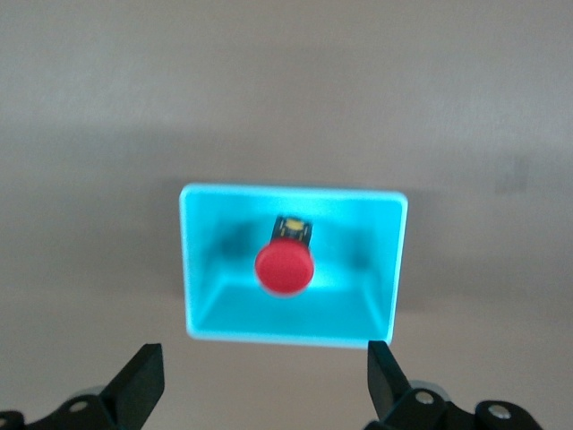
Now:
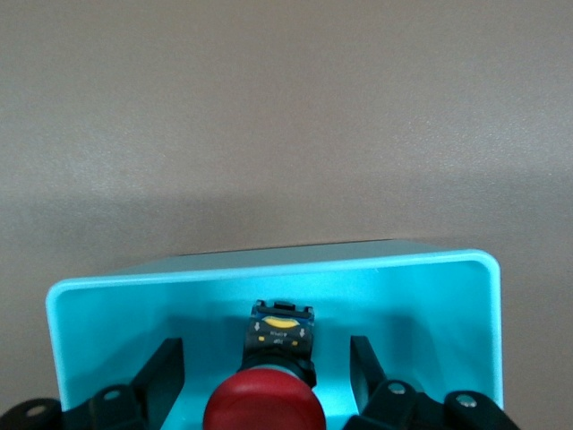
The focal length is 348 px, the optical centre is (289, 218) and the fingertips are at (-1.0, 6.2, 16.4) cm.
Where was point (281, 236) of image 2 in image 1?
[295, 174]
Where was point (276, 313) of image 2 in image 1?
[292, 219]
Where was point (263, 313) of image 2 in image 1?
[283, 219]
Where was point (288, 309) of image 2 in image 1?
[297, 221]
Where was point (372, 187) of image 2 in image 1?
[354, 149]
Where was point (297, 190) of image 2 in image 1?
[307, 146]
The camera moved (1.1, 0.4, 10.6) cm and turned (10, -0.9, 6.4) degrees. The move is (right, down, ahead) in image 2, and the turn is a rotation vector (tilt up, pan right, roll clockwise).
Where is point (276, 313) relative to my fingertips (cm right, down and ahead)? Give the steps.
In image 1: (292, 219)
Lens distortion: small
Corrected for the turn = (292, 219) rotated by (-10, 0.9, -6.4) degrees = (301, 280)
Parallax in y = 280 − 313 = -33 px
Pixels from centre = 280 − 218 = 62 px
Depth = (focal length × move down − pixels from centre × move ahead) / parallax = (348 × 0.4 − 62 × 10.6) / (-33) = (139.2 − 657.2) / (-33) = -518 / (-33) = 15.7 cm
Right of the camera = (x − centre x) × depth / focal length = (276 − 289) × 15.7 / 348 = -0.6 cm
Down from the camera = (y − centre y) × depth / focal length = (313 − 218) × 15.7 / 348 = 4.3 cm
From the fingertips = (right, down, depth) − fingertips = (-0.6, 4.3, 15.7) − (-1.0, 6.2, 16.4) = (0.4, -1.9, -0.7) cm
Between the fingers? no
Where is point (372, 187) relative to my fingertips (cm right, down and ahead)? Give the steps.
In image 1: (354, 149)
Lens distortion: small
Corrected for the turn = (354, 149) rotated by (-10, 0.9, -6.4) degrees = (354, 203)
Parallax in x = 354 − 372 = -18 px
Pixels from centre = 354 − 289 = 65 px
Depth = (focal length × move right − pixels from centre × move ahead) / parallax = (348 × 1.1 − 65 × 10.6) / (-18) = (382.8 − 689) / (-18) = -306.2 / (-18) = 17.0 cm
Right of the camera = (x − centre x) × depth / focal length = (372 − 289) × 17.0 / 348 = 4.1 cm
Down from the camera = (y − centre y) × depth / focal length = (187 − 218) × 17.0 / 348 = -1.5 cm
From the fingertips = (right, down, depth) − fingertips = (4.1, -1.5, 17.0) − (-1.0, 6.2, 16.4) = (5.1, -7.7, 0.6) cm
Between the fingers? no
